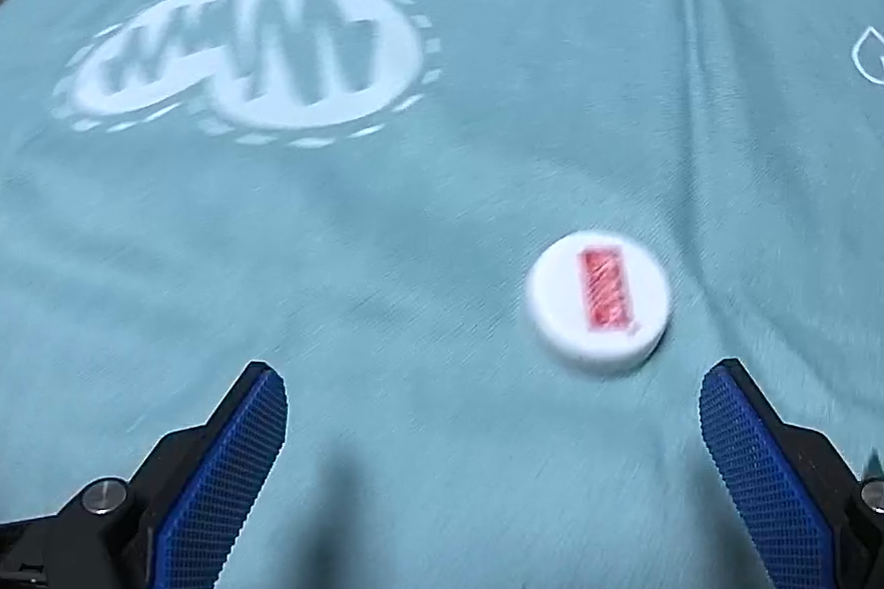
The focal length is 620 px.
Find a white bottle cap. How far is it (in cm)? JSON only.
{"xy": [595, 293], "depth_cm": 16.0}
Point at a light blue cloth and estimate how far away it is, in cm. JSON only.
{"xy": [490, 588], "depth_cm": 12.5}
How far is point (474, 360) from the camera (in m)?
0.16
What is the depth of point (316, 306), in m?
0.17
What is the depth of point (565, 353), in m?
0.16
